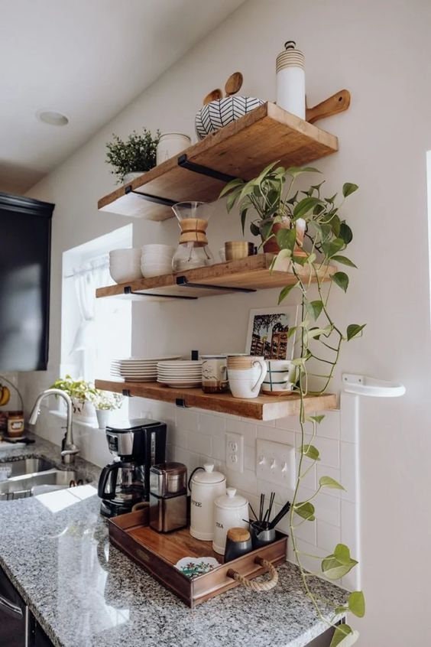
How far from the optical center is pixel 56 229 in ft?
9.59

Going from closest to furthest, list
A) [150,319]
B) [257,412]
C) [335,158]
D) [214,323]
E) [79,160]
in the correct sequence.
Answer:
[257,412] → [335,158] → [214,323] → [150,319] → [79,160]

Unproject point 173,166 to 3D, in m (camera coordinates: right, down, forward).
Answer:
(-0.12, -0.43, 1.23)

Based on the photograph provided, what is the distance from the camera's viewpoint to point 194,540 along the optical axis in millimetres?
1316

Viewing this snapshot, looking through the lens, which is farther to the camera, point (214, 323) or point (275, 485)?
point (214, 323)

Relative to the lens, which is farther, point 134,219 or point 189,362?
point 134,219

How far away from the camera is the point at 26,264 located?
2930mm

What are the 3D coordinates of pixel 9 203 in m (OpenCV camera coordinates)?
(-1.32, -0.77, 2.86)

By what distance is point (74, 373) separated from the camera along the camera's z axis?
2.83 metres

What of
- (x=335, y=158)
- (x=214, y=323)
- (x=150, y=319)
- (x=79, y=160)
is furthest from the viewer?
(x=79, y=160)

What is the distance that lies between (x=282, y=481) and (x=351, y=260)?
0.62 meters

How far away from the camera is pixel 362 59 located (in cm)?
111

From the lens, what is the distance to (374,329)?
41.6 inches

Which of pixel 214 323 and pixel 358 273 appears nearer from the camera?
pixel 358 273

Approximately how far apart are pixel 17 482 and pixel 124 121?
6.05 ft

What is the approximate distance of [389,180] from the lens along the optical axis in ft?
3.43

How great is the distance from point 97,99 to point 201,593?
6.69 feet

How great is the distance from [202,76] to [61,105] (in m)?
0.85

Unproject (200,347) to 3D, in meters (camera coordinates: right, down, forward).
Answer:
(-0.05, 0.09, 1.60)

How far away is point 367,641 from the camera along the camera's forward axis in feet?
3.43

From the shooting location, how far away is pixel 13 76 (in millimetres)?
1928

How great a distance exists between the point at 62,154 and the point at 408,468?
2.57 metres

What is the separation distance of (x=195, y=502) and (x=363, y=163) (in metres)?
1.04
